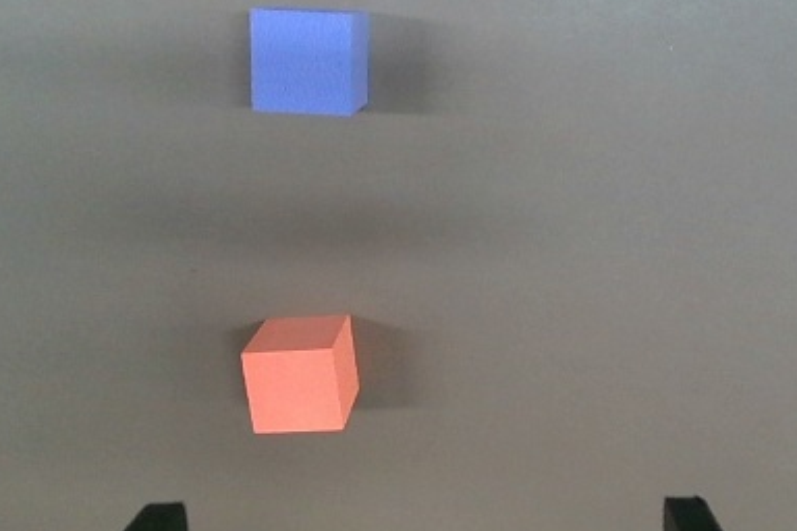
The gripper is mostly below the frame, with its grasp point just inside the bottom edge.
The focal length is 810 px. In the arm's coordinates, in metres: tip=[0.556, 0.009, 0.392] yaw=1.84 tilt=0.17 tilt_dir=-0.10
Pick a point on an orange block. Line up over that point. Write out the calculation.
Orange block: pixel (301, 372)
Where the gripper would land: (493, 153)
Offset right in the image ≈ -0.125 m
Offset up in the image ≈ -0.136 m
Image right, in the arm's axes = (cos(yaw), sin(yaw)) = (cos(1.84), sin(1.84)) = (-0.266, 0.964)
Image up, in the arm's axes = (-sin(yaw), cos(yaw)) = (-0.964, -0.266)
Move = offset right * image right + offset up * image up = -0.125 * (-0.266, 0.964) + (-0.136) * (-0.964, -0.266) = (0.164, -0.084) m
New position = tip + move = (0.556, 0.009) + (0.164, -0.084) = (0.720, -0.075) m
Length of the move = sqrt(0.164^2 + (-0.084)^2) = 0.184 m
Lined up to begin with (within 0.02 m)? 0.184 >= 0.02, so no
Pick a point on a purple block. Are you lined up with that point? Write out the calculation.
Purple block: pixel (308, 61)
Where the gripper would land: (493, 153)
Offset right in the image ≈ -0.105 m
Offset up in the image ≈ 0.066 m
Image right, in the arm's axes = (cos(yaw), sin(yaw)) = (cos(1.84), sin(1.84)) = (-0.266, 0.964)
Image up, in the arm's axes = (-sin(yaw), cos(yaw)) = (-0.964, -0.266)
Move = offset right * image right + offset up * image up = -0.105 * (-0.266, 0.964) + 0.066 * (-0.964, -0.266) = (-0.036, -0.119) m
New position = tip + move = (0.556, 0.009) + (-0.036, -0.119) = (0.520, -0.110) m
Length of the move = sqrt((-0.036)^2 + (-0.119)^2) = 0.124 m
Lined up (within 0.02 m)? 0.124 >= 0.02, so no
